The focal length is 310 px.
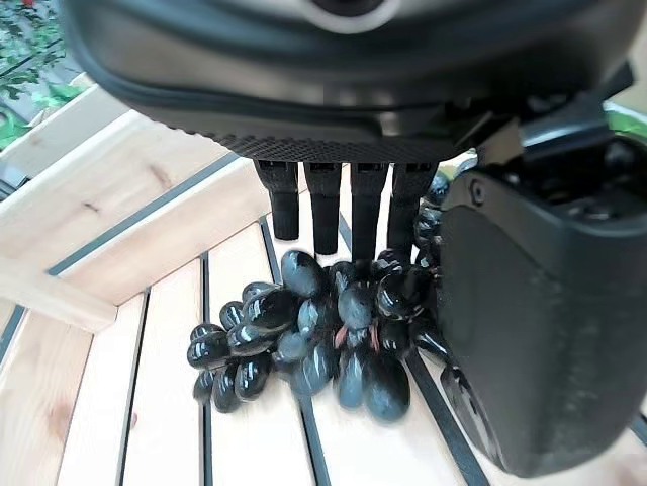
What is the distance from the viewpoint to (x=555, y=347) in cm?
5.7

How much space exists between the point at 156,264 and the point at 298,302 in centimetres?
21.0

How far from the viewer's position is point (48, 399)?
0.231m

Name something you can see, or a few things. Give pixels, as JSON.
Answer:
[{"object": "black grapes", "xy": [312, 344]}]

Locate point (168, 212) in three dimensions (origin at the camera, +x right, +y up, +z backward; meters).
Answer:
(-0.152, 0.036, -0.276)

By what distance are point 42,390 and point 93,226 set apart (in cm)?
13.4

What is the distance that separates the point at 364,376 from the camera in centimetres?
14.6

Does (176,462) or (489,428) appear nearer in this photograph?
(489,428)

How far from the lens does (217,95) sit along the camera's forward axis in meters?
0.052

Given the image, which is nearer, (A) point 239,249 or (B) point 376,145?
(B) point 376,145

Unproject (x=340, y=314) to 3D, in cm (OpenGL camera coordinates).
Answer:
(0.1, -3.3, -16.3)

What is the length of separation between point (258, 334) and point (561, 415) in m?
0.136

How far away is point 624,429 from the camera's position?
0.064 meters

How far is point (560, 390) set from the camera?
2.38 inches

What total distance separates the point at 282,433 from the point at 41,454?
18.3 cm

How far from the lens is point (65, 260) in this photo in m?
0.272

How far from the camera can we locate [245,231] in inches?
11.96
